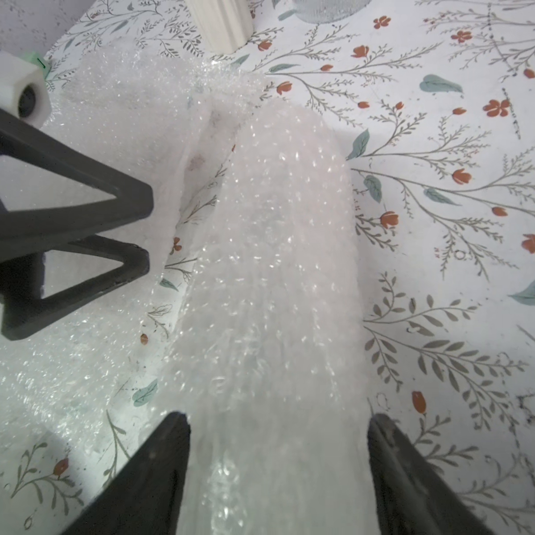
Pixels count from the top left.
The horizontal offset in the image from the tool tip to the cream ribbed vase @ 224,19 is 0.058m left.
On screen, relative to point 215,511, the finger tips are higher.
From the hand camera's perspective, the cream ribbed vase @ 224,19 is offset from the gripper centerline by 0.158m up.
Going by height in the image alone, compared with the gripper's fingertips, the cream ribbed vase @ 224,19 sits higher.
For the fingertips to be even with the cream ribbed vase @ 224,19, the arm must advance 0.309m.
